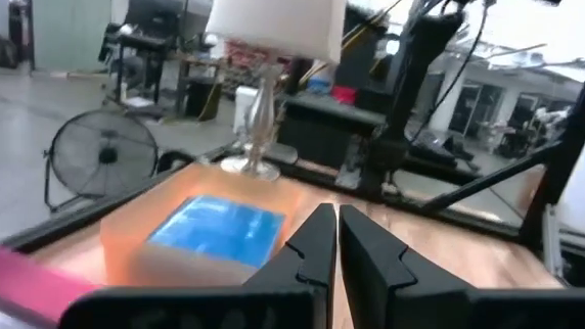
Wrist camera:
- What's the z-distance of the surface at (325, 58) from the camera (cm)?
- 52.5 centimetres
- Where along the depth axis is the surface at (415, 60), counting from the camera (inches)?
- 24.9 inches
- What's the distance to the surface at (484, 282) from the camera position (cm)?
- 49.0 centimetres
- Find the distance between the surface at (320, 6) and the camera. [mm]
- 500 millimetres
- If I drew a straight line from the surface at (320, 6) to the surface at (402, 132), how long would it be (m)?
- 0.322 metres
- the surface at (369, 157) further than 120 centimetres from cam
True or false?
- false
